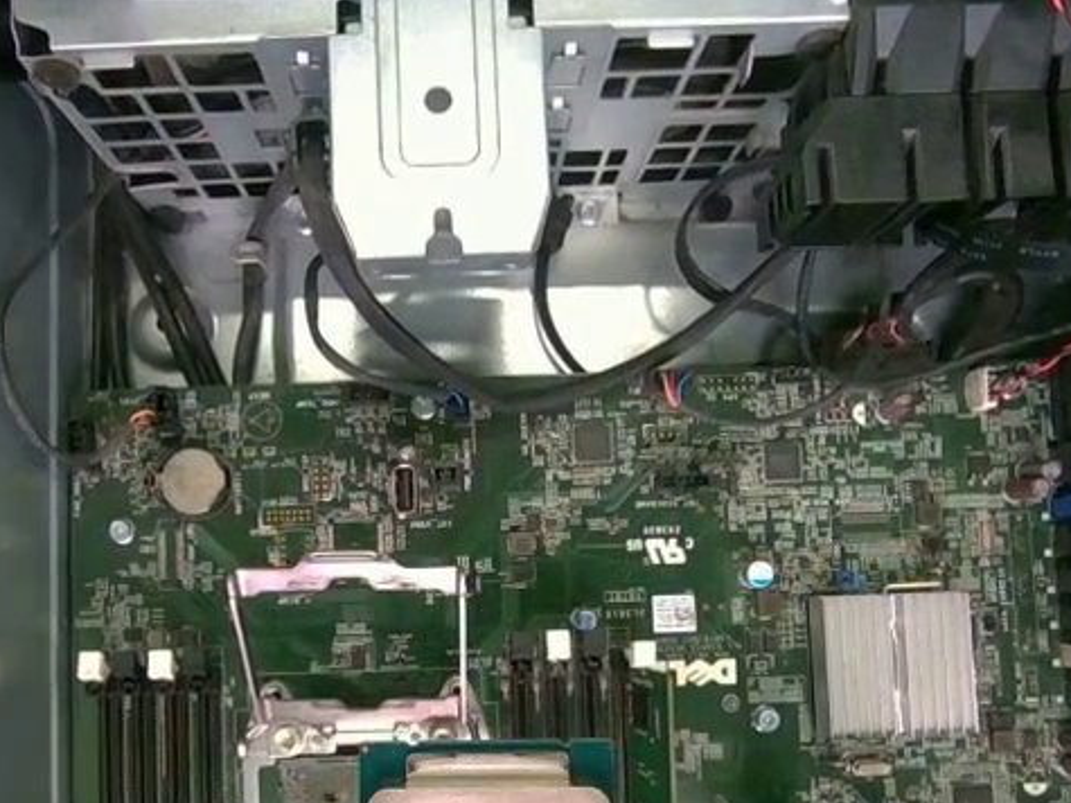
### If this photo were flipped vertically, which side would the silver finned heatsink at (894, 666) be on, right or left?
Right.

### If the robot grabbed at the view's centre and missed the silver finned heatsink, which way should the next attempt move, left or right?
Right.

